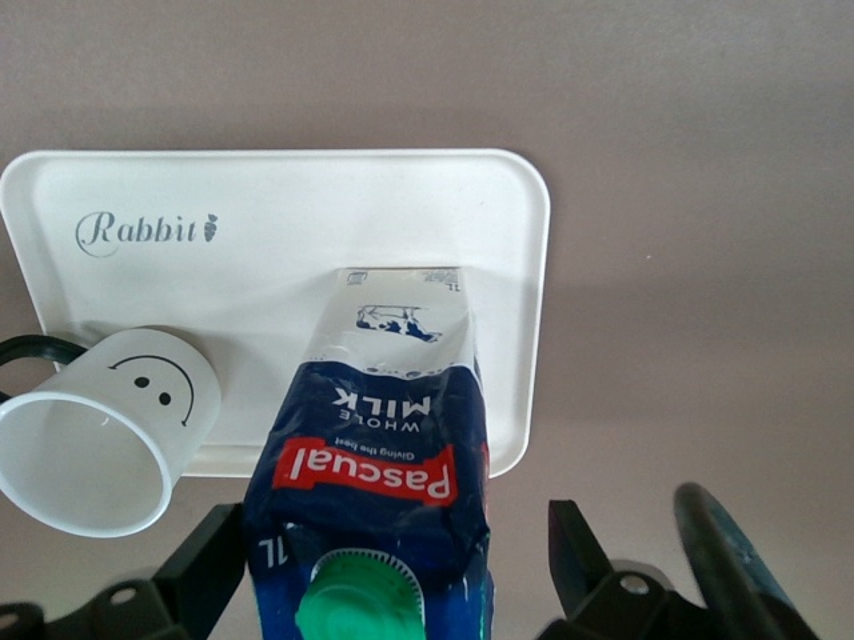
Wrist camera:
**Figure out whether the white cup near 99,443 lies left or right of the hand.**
left

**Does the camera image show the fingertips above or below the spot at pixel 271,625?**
above

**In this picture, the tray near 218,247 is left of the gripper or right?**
left

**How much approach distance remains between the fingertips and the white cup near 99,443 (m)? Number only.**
0.143

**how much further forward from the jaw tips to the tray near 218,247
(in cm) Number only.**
15.0

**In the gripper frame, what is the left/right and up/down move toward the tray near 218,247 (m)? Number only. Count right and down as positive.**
[-0.112, -0.087]

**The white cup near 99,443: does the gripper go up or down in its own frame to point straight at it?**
down

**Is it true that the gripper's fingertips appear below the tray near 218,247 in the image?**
yes

